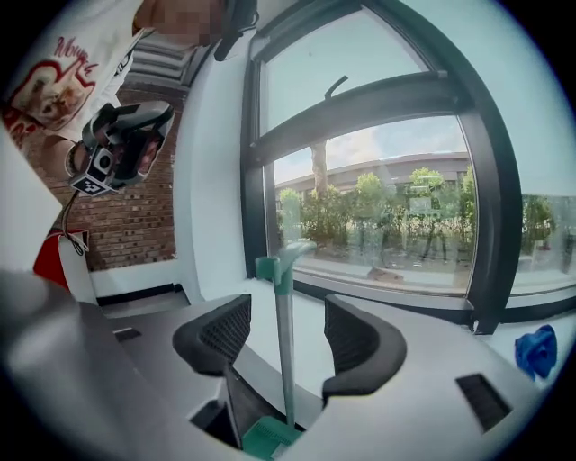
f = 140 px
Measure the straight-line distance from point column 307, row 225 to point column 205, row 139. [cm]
62.3 cm

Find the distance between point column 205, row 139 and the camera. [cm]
50.3 cm

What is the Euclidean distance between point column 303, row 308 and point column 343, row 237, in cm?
30.2 cm

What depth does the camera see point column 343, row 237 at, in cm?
49.9 cm

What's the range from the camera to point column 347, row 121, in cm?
36.7 cm

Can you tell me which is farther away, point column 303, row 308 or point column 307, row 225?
point column 307, row 225

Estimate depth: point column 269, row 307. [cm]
44.8 cm

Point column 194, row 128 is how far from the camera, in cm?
46.4 cm

